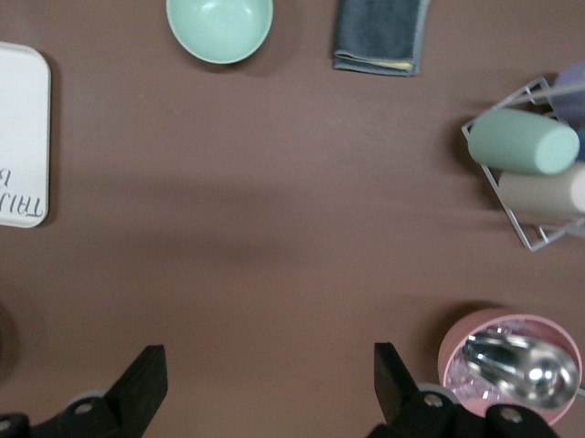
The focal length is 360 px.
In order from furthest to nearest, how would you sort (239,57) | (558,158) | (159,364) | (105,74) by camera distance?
(105,74) → (239,57) → (558,158) → (159,364)

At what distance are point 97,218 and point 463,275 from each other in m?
0.59

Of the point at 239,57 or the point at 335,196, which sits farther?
the point at 335,196

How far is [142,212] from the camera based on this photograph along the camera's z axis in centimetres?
55.0

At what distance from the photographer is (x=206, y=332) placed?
0.58 metres

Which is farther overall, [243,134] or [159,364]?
[243,134]

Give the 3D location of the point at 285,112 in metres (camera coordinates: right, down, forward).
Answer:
(-0.013, -0.160, 0.524)

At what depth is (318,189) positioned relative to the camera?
543 mm

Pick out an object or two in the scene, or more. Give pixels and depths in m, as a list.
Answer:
- pink bowl [455, 341]: 0.504 m

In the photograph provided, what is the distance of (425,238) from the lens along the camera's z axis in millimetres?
557

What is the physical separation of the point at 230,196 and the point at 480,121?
14.34 inches

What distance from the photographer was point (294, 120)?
1.725 feet

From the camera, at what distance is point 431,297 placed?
574 millimetres

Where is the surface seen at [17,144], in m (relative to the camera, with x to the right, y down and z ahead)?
(-0.419, -0.115, 0.530)

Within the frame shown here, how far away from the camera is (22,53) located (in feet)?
1.66

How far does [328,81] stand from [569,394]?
1.849 ft

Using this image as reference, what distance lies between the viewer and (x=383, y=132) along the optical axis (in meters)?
0.53

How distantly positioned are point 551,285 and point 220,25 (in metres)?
0.65
